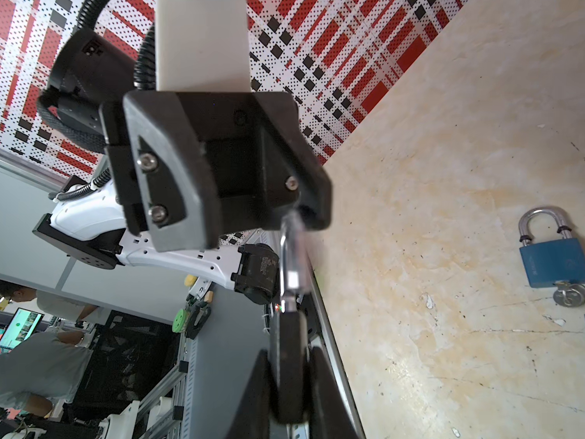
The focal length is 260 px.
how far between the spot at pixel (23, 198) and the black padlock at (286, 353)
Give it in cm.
85.6
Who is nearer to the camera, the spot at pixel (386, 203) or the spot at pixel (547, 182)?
spot at pixel (547, 182)
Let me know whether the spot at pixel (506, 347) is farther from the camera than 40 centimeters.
No
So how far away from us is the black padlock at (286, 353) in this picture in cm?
8.1
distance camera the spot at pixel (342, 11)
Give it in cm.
54.8
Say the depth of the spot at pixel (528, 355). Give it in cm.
25.8
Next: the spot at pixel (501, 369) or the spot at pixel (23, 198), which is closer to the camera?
spot at pixel (501, 369)
